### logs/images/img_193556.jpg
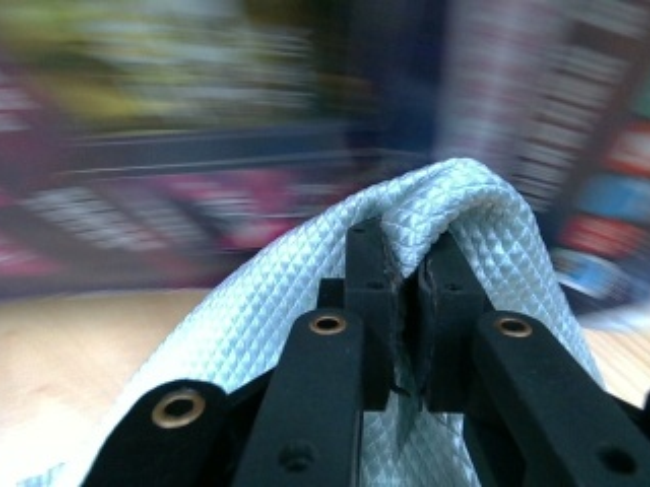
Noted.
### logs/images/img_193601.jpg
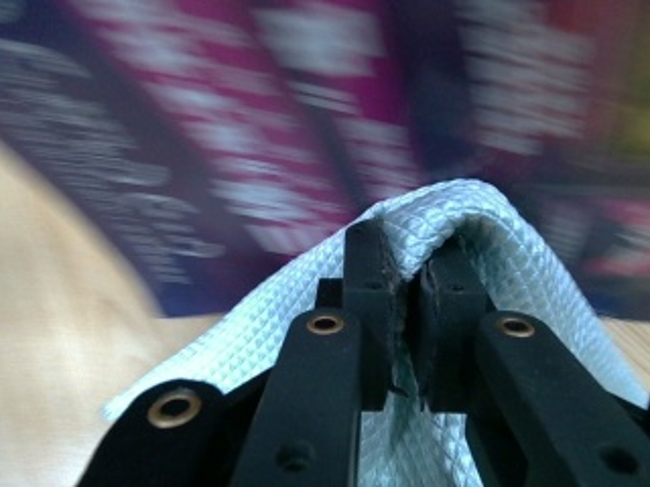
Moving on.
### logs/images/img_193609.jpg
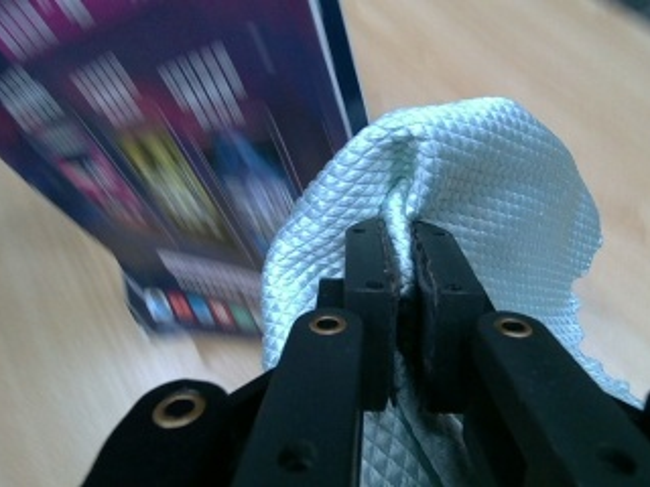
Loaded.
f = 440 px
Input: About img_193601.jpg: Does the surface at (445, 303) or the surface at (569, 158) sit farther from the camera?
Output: the surface at (569, 158)
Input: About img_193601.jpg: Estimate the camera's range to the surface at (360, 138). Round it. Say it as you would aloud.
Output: twelve centimetres
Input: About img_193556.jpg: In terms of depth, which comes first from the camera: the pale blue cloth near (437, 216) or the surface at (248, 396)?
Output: the surface at (248, 396)
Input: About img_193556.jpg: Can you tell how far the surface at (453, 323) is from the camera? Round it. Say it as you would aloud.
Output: eight centimetres
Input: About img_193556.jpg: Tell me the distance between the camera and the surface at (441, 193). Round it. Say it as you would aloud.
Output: nine centimetres
